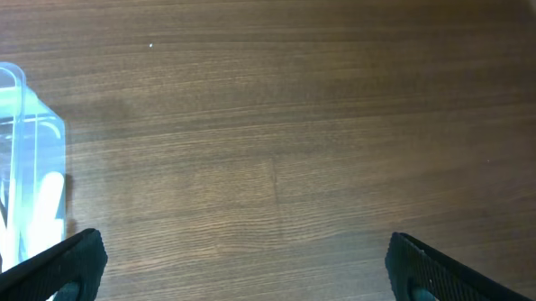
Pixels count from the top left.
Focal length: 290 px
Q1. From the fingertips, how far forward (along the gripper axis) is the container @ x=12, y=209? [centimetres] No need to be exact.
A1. about 11 cm

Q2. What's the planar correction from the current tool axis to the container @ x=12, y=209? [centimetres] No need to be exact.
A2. 19 cm left, then 8 cm down

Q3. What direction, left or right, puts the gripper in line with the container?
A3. left

